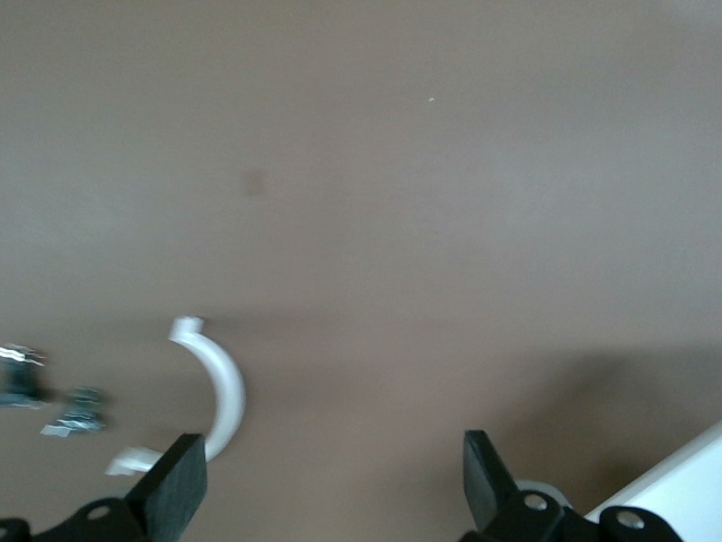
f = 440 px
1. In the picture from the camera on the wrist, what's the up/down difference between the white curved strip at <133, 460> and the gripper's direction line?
down: 17.0 centimeters
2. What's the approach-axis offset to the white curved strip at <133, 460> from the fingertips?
30.4 centimeters
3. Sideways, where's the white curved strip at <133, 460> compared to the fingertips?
left: 24.7 centimeters
